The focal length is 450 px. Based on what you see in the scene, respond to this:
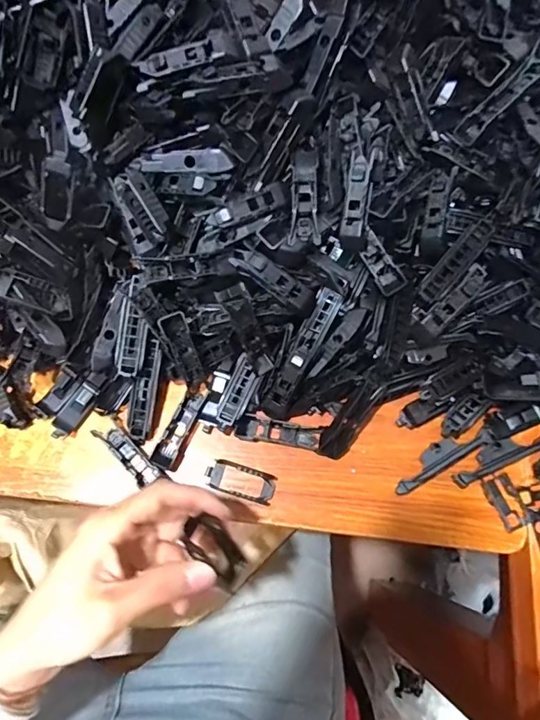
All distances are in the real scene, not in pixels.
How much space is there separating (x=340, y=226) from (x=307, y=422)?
0.150m

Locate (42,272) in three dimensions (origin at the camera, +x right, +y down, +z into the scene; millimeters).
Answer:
(-164, -63, 325)

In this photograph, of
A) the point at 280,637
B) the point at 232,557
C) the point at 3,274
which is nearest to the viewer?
the point at 232,557

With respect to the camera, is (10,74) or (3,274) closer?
(10,74)

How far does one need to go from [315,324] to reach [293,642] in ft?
0.943

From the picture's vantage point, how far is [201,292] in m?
0.337

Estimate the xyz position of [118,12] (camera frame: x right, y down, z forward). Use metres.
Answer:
(-0.095, -0.217, 0.282)

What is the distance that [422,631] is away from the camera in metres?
0.776

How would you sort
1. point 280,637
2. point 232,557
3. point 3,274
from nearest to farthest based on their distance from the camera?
point 232,557
point 3,274
point 280,637

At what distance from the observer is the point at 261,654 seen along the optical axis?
400 millimetres

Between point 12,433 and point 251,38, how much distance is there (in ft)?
1.053

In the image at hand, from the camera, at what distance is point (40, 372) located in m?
0.358

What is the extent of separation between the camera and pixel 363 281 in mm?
341

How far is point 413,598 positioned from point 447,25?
83.1 cm

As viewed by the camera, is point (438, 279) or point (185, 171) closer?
point (185, 171)

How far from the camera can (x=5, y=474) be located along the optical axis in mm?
335

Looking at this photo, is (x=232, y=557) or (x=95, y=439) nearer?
(x=232, y=557)

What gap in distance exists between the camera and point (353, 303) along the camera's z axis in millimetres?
341

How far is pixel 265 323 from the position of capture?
1.107ft

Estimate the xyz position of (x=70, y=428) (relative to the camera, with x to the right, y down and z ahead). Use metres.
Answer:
(-0.152, 0.052, 0.343)

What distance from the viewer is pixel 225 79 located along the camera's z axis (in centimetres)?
27.6

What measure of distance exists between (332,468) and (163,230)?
8.27 inches

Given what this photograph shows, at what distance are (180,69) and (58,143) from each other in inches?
3.64
